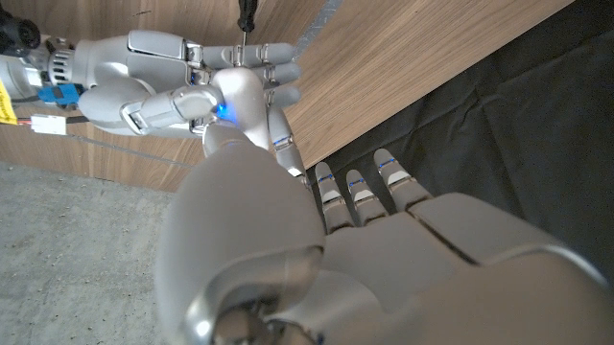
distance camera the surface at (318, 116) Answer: 0.464 m
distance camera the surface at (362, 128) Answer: 0.510 m
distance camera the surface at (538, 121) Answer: 0.313 m
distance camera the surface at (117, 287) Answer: 0.643 m
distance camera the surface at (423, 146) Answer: 0.423 m
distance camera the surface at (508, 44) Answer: 0.351 m
